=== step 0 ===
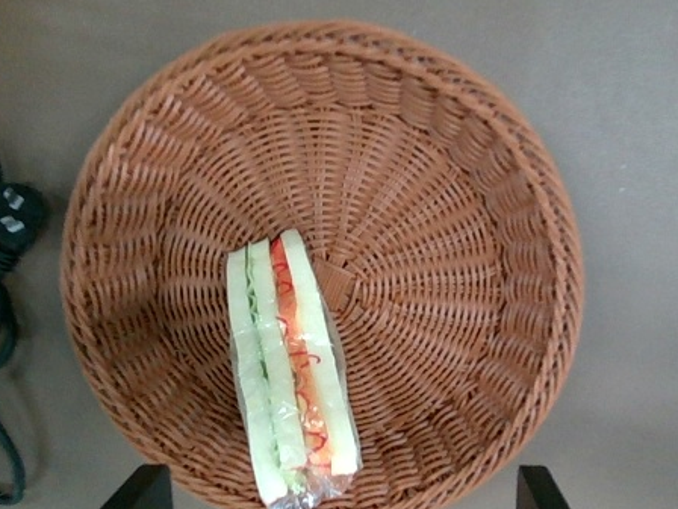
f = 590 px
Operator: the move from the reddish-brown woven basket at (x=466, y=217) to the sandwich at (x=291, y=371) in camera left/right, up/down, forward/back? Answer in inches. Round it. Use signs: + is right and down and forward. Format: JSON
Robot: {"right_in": -4, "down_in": 3, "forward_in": -2}
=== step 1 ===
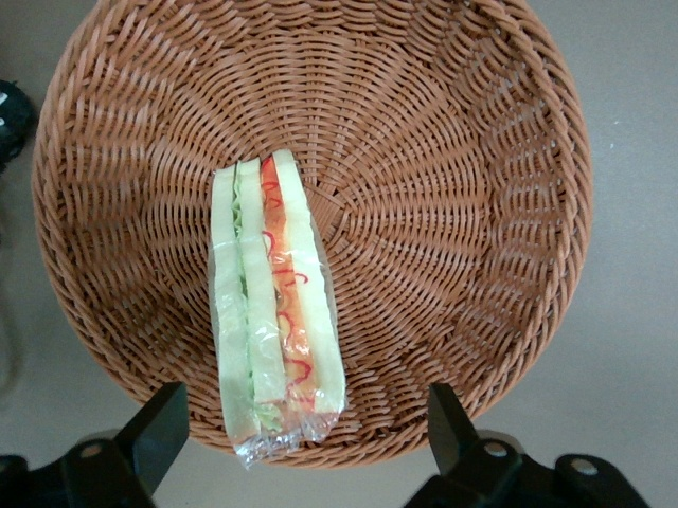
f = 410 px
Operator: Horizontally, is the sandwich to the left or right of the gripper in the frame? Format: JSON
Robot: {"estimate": "left"}
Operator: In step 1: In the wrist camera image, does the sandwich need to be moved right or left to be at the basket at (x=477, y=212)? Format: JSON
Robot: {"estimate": "right"}
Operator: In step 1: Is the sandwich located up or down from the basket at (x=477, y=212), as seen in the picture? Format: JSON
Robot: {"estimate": "down"}
